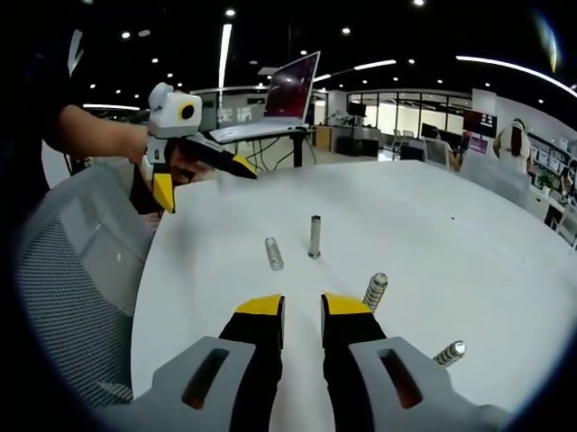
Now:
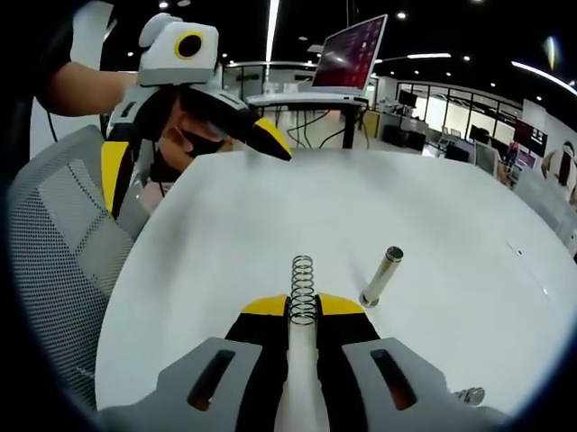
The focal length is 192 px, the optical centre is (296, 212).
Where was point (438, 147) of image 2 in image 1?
[393, 149]
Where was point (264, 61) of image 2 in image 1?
[217, 88]
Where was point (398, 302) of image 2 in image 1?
[337, 258]
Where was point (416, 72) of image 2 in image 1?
[365, 81]
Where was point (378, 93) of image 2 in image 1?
[328, 107]
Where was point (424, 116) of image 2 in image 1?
[375, 123]
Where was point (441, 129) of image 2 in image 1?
[393, 132]
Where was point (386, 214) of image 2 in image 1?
[327, 210]
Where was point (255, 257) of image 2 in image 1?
[240, 247]
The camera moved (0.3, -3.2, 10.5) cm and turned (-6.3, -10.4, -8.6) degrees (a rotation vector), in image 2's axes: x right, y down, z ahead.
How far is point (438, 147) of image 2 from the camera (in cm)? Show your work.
Match in image 1: (393, 149)
Lens distortion: too large to triangulate
Depth ≈ 401.1 cm
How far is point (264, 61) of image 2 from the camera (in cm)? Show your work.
Match in image 1: (217, 88)
Lens distortion: too large to triangulate
Depth ≈ 424.3 cm
